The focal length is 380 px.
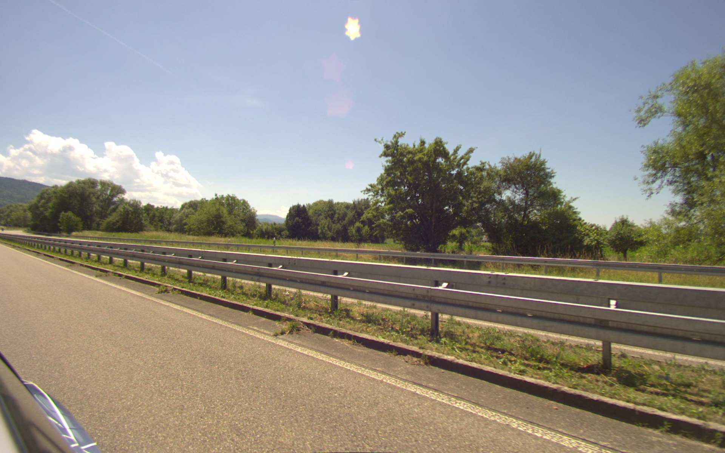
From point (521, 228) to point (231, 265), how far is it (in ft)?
57.4

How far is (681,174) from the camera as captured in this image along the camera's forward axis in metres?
19.9

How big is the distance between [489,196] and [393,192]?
771 centimetres

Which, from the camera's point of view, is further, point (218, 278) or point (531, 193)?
point (531, 193)

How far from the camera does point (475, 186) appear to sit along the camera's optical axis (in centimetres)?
2233

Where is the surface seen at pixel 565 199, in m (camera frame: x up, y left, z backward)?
(1.42, -11.80, -21.28)

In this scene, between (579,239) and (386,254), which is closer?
(579,239)

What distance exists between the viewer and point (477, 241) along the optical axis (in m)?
23.0

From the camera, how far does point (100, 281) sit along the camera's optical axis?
36.2ft

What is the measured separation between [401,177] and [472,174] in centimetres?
468

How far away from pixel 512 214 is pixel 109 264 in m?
19.7

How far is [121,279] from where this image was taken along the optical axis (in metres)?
11.3

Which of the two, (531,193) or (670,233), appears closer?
(531,193)

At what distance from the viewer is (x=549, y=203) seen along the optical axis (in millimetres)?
19965

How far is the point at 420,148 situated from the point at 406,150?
1.14m

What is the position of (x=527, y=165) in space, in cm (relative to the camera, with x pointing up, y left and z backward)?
(328, -954, -2109)

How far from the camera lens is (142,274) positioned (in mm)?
11121

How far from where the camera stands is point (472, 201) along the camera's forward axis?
73.4 ft

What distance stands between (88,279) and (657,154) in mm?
24415

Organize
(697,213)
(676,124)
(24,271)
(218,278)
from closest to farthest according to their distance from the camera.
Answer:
1. (218,278)
2. (24,271)
3. (697,213)
4. (676,124)

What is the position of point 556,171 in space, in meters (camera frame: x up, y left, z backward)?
(2.81, -10.79, -20.34)

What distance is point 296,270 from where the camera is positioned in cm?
767

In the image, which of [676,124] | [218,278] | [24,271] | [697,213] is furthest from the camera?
[676,124]
